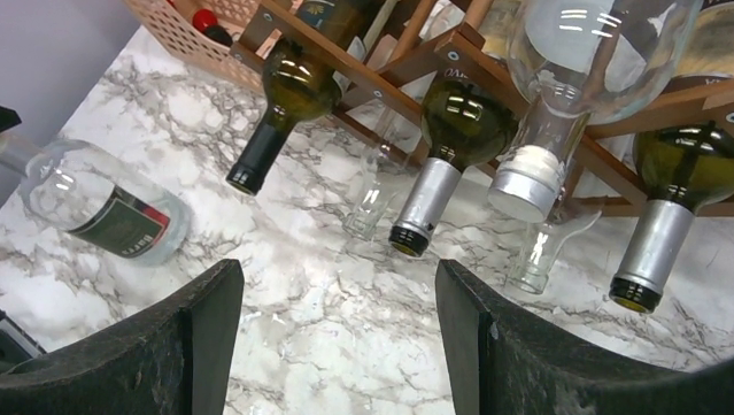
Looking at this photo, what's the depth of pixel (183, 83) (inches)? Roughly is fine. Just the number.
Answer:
28
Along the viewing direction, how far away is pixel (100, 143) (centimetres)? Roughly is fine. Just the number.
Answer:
70
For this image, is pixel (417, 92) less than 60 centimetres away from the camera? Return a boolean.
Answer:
True
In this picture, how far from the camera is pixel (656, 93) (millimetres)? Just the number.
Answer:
270
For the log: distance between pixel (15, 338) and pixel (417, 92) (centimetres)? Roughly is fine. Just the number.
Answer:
56
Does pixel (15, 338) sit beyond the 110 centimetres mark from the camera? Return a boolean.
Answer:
False
